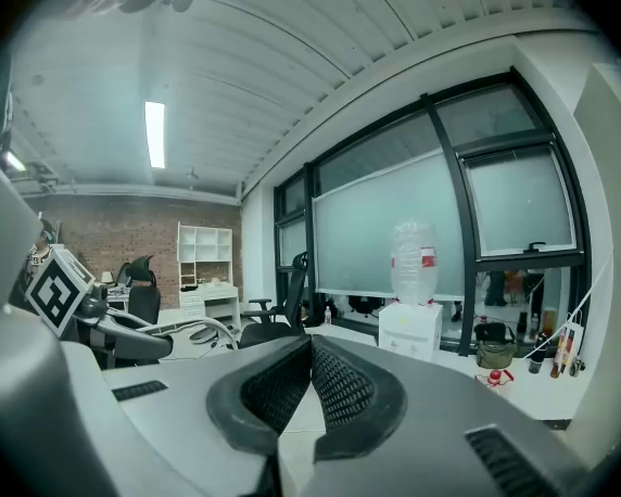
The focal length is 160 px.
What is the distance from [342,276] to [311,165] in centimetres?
162.1

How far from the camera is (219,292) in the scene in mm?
2657

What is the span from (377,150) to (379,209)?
66.4 centimetres

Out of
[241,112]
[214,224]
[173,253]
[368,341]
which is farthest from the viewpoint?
[214,224]

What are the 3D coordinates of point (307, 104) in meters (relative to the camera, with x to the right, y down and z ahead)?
(-0.038, -1.653, 1.534)

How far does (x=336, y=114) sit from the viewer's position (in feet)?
4.73

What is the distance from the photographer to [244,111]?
151.7 centimetres

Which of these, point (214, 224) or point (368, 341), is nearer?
point (368, 341)

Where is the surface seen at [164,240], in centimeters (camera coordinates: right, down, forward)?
(-277.2, -16.8, 251.9)

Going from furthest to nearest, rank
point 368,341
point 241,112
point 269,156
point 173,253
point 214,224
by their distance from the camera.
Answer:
point 214,224 > point 173,253 > point 269,156 > point 241,112 > point 368,341

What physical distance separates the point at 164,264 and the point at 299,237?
2.62 meters

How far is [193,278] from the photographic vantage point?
268.0cm

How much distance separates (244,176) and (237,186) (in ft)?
1.32

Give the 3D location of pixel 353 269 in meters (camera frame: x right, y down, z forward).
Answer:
(0.465, 0.229, 1.731)

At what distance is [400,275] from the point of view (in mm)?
791

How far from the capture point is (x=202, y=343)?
1.93 meters

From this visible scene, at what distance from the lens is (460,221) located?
91.2cm

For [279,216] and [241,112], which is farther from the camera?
[279,216]

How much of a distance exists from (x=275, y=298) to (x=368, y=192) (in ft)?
7.34

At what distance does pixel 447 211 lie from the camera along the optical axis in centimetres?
102.9

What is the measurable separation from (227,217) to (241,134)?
1.93 metres

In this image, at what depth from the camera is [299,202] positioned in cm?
255.3

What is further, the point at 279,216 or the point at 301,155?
the point at 279,216
